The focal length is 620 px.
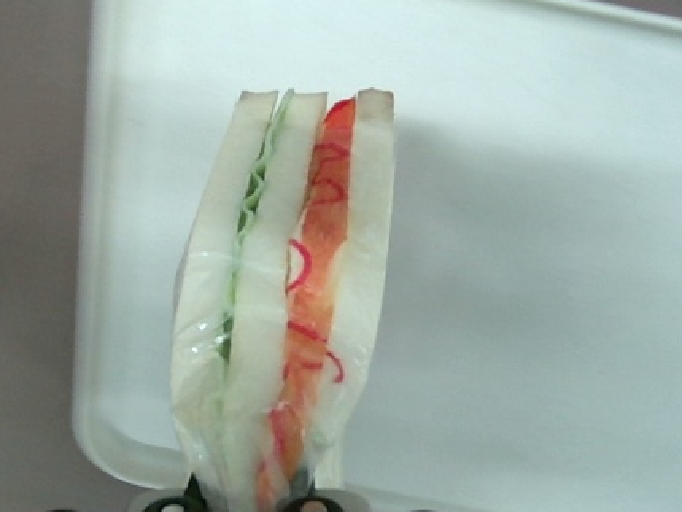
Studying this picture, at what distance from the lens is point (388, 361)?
297mm

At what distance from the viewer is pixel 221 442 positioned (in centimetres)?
13.4

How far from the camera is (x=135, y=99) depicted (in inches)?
10.11

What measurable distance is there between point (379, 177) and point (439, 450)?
7.72 inches

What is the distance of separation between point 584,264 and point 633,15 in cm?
10.2

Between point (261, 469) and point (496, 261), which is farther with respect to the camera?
point (496, 261)

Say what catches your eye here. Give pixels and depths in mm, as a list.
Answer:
- tray (557,240): 274 mm

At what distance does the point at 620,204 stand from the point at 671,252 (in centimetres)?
3.3

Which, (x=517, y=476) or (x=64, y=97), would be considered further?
(x=517, y=476)

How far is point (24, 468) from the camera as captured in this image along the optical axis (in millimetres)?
331

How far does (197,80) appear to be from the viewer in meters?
0.254

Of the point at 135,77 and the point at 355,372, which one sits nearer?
the point at 355,372

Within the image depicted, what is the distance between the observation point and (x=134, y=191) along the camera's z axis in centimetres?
27.1

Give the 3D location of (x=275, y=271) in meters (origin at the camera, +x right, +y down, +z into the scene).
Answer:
(-0.016, 0.004, 0.150)

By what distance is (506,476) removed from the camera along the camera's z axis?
0.321m

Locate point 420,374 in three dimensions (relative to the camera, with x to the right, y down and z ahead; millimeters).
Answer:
(38, 57, 299)

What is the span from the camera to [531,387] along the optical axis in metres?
0.301

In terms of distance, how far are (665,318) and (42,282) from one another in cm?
29.2
